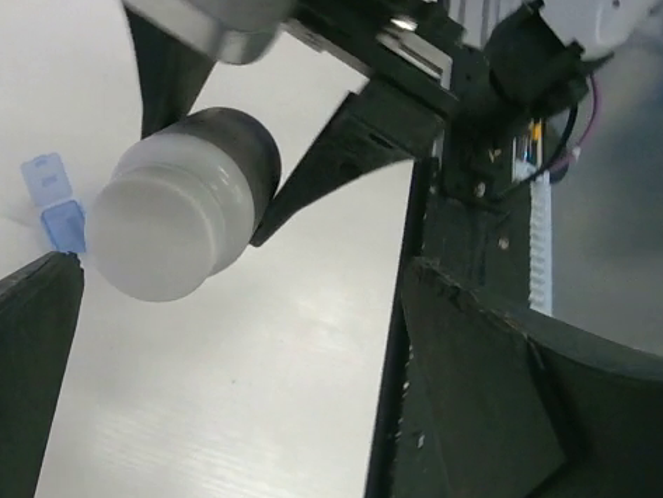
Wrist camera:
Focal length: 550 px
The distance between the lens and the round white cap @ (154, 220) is 15.2 centimeters.
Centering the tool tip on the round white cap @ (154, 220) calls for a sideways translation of 2.4 centimeters left.
